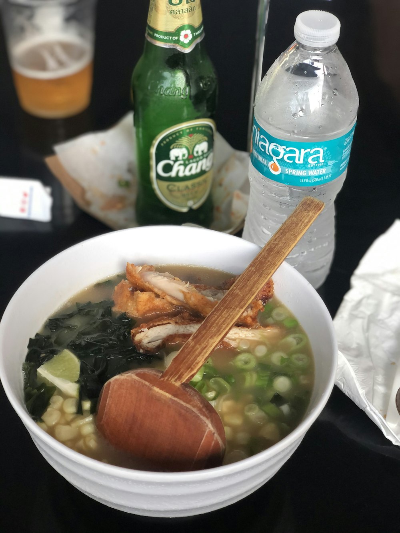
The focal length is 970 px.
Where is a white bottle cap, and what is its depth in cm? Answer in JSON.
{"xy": [317, 28], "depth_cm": 57.5}
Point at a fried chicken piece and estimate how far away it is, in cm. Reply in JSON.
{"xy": [188, 327], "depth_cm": 57.9}
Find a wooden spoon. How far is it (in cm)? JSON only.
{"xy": [166, 395], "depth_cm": 50.7}
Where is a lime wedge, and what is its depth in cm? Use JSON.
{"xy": [62, 372], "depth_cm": 55.6}
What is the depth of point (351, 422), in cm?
59.8
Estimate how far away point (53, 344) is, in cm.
57.2
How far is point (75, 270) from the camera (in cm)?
59.7
